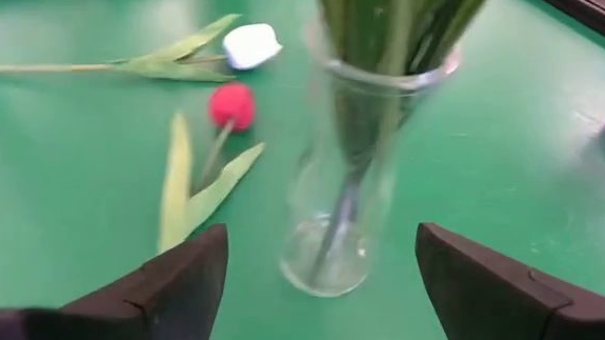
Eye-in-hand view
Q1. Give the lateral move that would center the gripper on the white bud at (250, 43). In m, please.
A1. Left: 0.043 m.

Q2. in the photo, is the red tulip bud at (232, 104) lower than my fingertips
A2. No.

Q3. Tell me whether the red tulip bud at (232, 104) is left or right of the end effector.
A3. Left.

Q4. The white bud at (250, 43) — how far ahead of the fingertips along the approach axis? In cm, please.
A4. 22.7 cm.

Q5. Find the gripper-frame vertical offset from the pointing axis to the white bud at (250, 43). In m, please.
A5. Up: 0.065 m.

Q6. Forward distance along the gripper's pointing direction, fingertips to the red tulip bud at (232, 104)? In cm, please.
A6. 16.3 cm.

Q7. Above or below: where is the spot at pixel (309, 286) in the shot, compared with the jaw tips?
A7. Below.

